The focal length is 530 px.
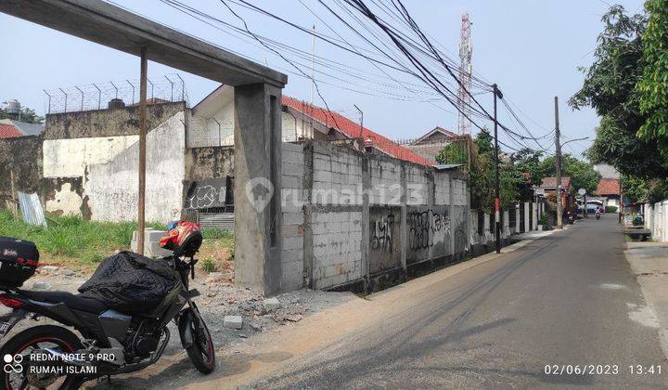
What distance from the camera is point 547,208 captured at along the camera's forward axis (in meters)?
47.8

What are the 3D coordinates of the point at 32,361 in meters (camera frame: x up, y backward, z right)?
(-1.19, -3.75, -2.15)

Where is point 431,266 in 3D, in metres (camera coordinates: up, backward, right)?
(-2.20, -16.30, 3.03)

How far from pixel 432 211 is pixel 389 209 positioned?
3.78 metres

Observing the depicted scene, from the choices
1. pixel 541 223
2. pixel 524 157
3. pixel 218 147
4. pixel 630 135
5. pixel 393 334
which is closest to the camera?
pixel 393 334

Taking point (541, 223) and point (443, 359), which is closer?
point (443, 359)

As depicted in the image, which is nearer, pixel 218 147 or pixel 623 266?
pixel 623 266

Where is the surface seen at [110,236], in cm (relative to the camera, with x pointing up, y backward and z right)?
(-100, -1277, -541)

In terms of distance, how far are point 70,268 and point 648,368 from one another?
9103mm

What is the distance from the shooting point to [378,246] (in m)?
12.6

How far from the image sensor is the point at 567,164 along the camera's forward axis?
77500 mm

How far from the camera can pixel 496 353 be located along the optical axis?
588 centimetres

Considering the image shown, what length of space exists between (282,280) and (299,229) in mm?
1050

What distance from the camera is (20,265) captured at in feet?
12.3

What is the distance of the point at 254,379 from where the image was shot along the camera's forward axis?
16.6 ft

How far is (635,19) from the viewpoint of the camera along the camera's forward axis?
45.1 ft

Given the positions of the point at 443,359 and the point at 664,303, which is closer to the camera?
the point at 443,359

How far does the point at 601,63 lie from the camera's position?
14.1 metres

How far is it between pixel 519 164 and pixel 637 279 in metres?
15.1

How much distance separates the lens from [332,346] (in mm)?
6312

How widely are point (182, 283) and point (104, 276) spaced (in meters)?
0.74

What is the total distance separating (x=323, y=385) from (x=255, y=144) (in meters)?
4.78

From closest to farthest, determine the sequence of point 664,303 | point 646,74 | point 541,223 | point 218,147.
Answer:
point 664,303 < point 646,74 < point 218,147 < point 541,223
